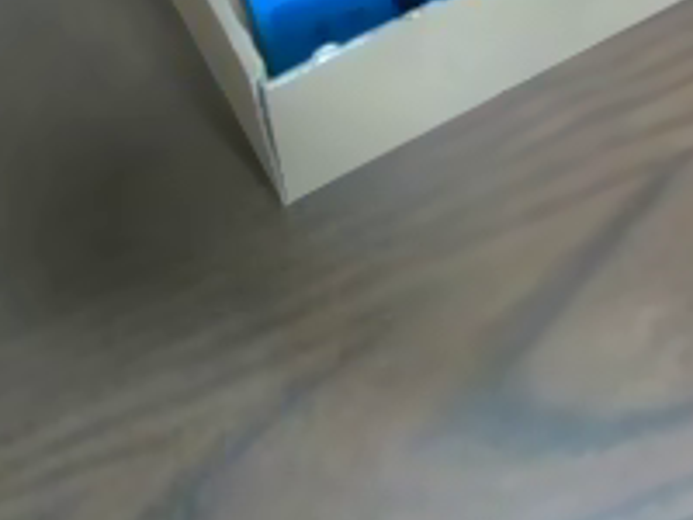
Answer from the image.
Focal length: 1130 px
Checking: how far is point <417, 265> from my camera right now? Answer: Around 348 millimetres.
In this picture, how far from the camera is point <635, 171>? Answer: Around 353 millimetres.
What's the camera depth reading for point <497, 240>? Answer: Around 349 millimetres.
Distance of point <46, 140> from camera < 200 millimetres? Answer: No.
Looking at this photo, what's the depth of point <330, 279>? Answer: Around 347 millimetres.
